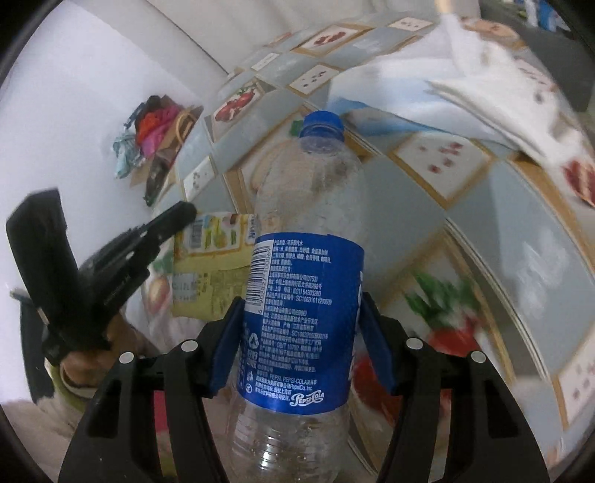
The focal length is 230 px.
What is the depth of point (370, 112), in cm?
19.6
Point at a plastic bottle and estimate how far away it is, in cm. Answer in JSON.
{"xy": [288, 426], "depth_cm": 7.6}
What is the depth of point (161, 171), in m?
1.01
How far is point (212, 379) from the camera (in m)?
0.06
